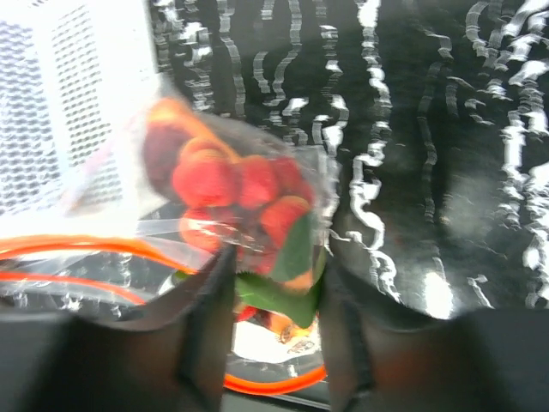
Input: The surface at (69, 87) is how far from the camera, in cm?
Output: 45.2 cm
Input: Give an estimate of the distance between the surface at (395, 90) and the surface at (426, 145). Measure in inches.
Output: 2.2 in
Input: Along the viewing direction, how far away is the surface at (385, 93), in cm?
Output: 29.4 cm
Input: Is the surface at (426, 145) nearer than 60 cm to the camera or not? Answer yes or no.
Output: yes
